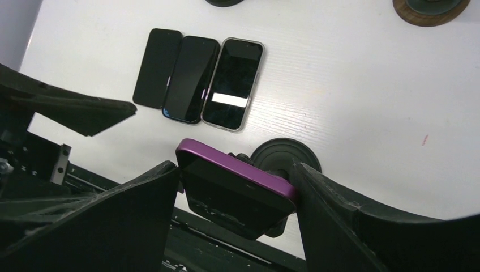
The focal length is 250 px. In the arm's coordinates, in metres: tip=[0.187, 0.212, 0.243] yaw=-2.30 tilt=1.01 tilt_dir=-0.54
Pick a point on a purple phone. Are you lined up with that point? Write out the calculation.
Purple phone: at (240, 196)
Where the gripper would land if it went straight down: (234, 164)
Gap right in the image ≈ 0.005 m
Gap up in the image ≈ -0.019 m
Image right, in the arm's axes = (cos(yaw), sin(yaw)) = (cos(-2.30), sin(-2.30)) = (-0.666, -0.746)
Image up, in the arm's axes = (-sin(yaw), cos(yaw)) = (0.746, -0.666)
Move = gap right × image right + gap up × image up = 0.005 × (-0.666, -0.746) + (-0.019) × (0.746, -0.666) = (-0.018, 0.009) m
New position = tip + move = (0.187, 0.212) + (-0.018, 0.009) = (0.169, 0.221) m
Length of the move = √((-0.018)² + 0.009²) = 0.02012 m
Lined up (within 0.02 m)? 0.02012 ≥ 0.02, so no
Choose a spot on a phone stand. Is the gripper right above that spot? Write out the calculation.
Phone stand: at (422, 12)
Where the gripper would land if it went straight down: (234, 164)
Gap right in the image ≈ 0.201 m
Gap up in the image ≈ 0.209 m
Image right, in the arm's axes = (cos(yaw), sin(yaw)) = (cos(-2.30), sin(-2.30)) = (-0.666, -0.746)
Image up, in the arm's axes = (-sin(yaw), cos(yaw)) = (0.746, -0.666)
Move = gap right × image right + gap up × image up = 0.201 × (-0.666, -0.746) + 0.209 × (0.746, -0.666) = (0.022, -0.289) m
New position = tip + move = (0.187, 0.212) + (0.022, -0.289) = (0.209, -0.077) m
Length of the move = √(0.022² + (-0.289)²) = 0.290 m
Lined up (within 0.02 m)? 0.290 ≥ 0.02, so no
